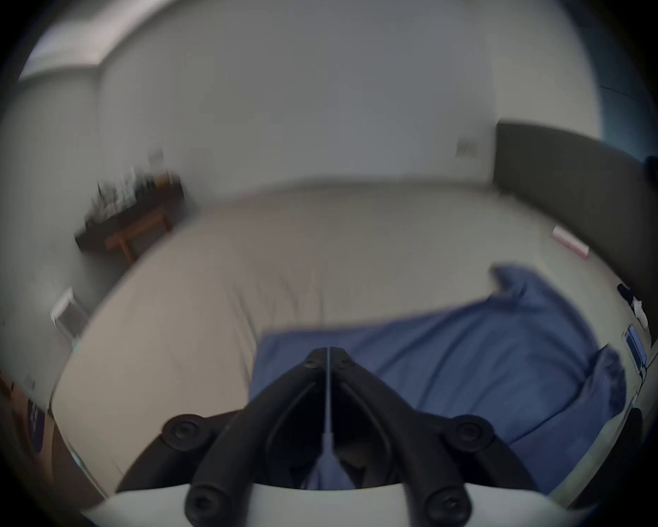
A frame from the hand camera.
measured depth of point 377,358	9.9 inches
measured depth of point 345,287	14.7 inches
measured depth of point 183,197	46.9 inches
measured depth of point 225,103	33.5 inches
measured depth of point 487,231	19.6 inches
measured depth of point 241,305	14.0 inches
